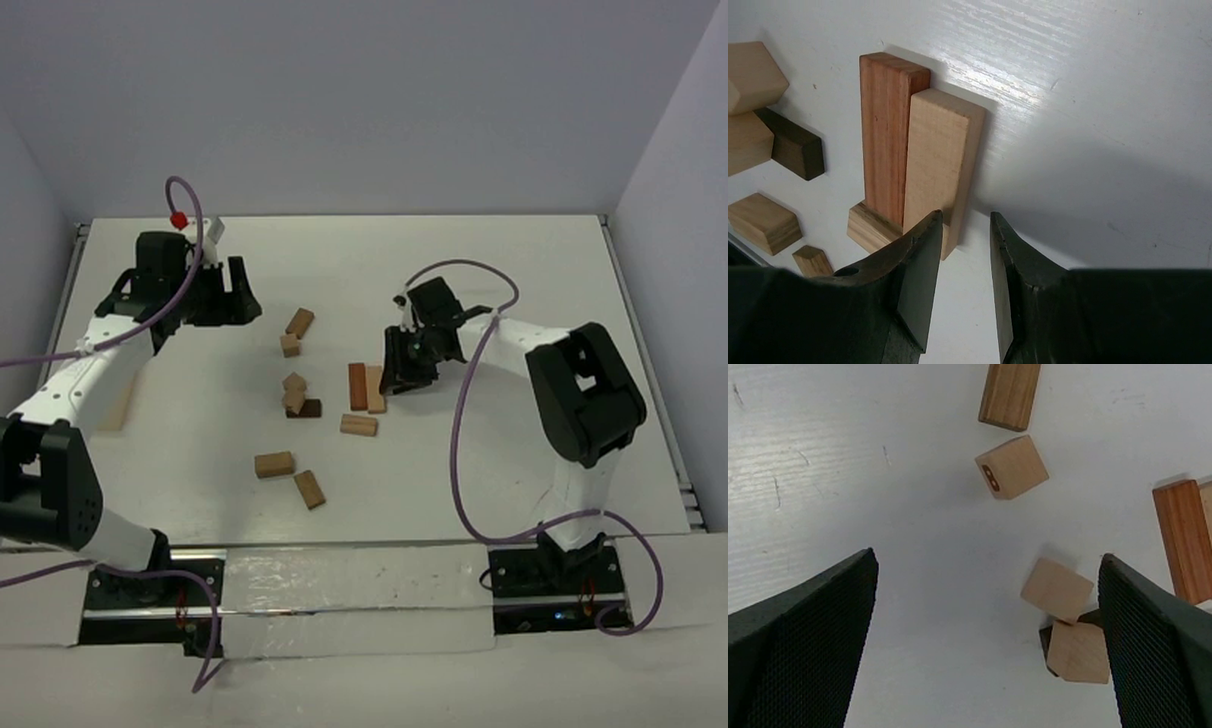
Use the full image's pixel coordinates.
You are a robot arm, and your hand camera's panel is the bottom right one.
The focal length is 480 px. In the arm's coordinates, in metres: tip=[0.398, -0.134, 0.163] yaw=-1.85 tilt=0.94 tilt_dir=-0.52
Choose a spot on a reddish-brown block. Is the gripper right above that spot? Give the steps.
Reddish-brown block: at (1180, 539)
Going straight down, the gripper lands at: (919, 535)
Gap right in the image ≈ 0.182 m
Gap up in the image ≈ -0.004 m
Image right, in the arm's axes = (cos(yaw), sin(yaw)) = (cos(-1.85), sin(-1.85)) = (-0.276, -0.961)
Image up, in the arm's axes = (-sin(yaw), cos(yaw)) = (0.961, -0.276)
Move = gap right × image right + gap up × image up = 0.182 × (-0.276, -0.961) + (-0.004) × (0.961, -0.276) = (-0.054, -0.174) m
Goal = tip + move = (0.398, -0.134) + (-0.054, -0.174) = (0.344, -0.308) m
Length of the move = √((-0.054)² + (-0.174)²) = 0.182 m
Lined up (within 0.02 m)? 0.182 ≥ 0.02, so no
